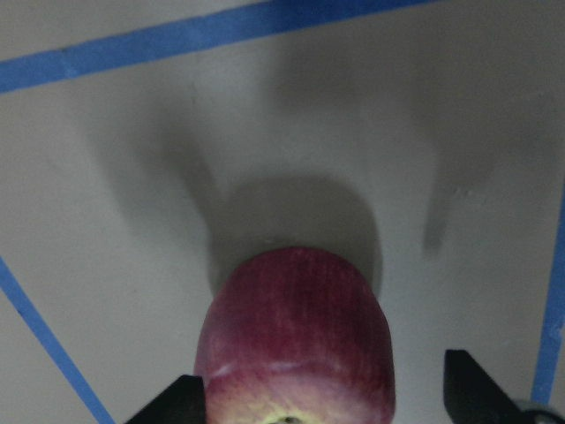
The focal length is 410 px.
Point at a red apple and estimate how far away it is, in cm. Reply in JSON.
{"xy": [295, 351], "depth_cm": 13.3}
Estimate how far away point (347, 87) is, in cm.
14.1
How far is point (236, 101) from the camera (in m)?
0.144
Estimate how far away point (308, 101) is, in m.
0.144
